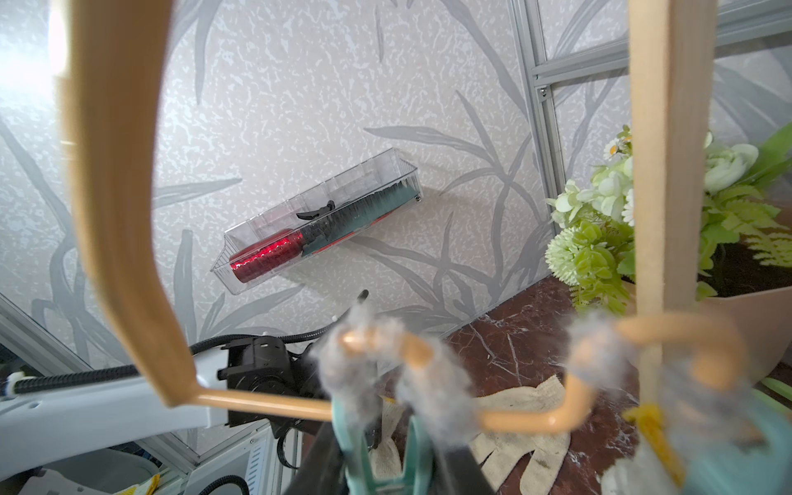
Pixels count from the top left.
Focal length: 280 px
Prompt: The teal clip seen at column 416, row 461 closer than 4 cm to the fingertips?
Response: Yes.

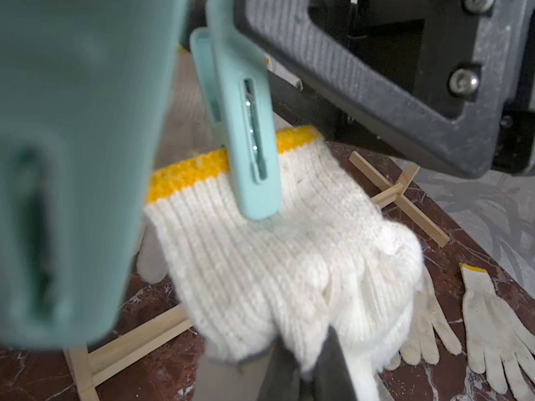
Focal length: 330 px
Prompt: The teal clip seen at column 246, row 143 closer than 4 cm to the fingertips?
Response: No.

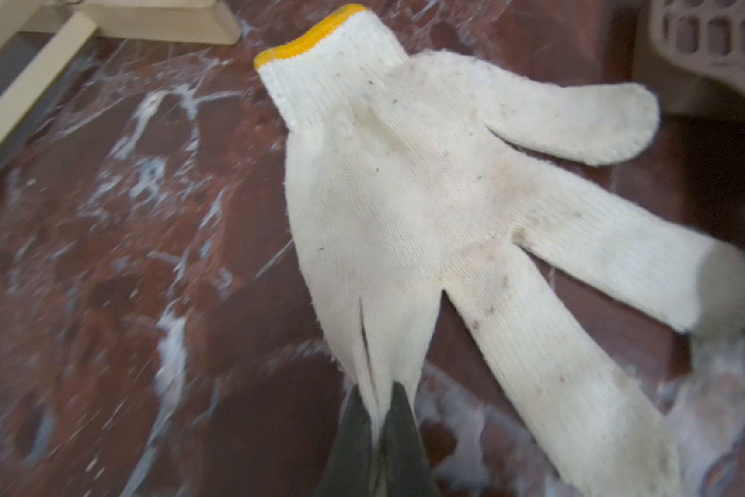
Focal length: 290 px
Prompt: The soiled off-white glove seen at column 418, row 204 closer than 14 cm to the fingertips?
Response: Yes.

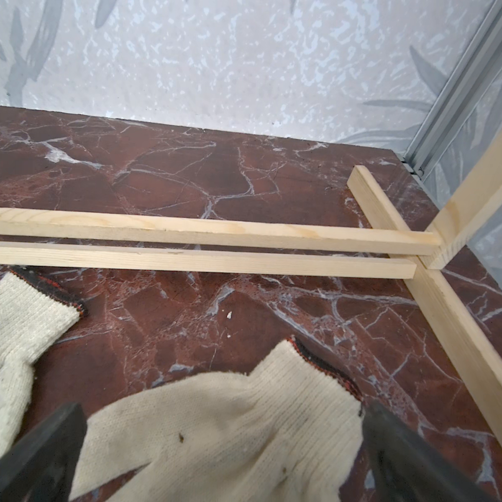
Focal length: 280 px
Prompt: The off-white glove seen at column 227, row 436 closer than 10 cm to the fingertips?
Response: Yes.

